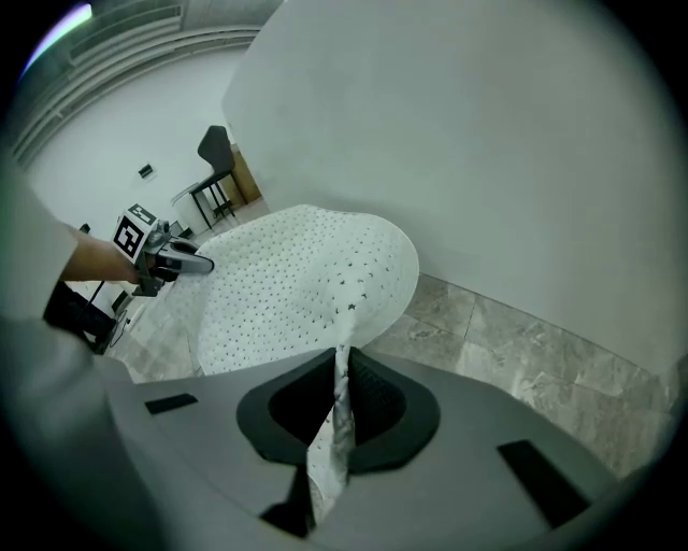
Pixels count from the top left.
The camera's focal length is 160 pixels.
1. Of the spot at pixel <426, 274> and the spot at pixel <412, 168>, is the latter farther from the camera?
no
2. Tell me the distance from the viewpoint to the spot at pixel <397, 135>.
approx. 17.5 centimeters
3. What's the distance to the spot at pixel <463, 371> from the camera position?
approx. 18.8 centimeters
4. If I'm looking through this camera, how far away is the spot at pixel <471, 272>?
approx. 24.7 centimeters
